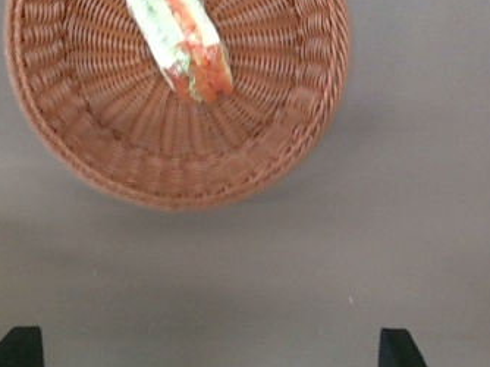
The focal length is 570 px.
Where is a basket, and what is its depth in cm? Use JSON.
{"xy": [71, 131], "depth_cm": 52.3}
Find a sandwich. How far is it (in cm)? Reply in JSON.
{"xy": [173, 19], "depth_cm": 43.3}
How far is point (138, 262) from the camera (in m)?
0.60
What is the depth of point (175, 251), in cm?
59.7
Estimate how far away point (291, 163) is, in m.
0.52
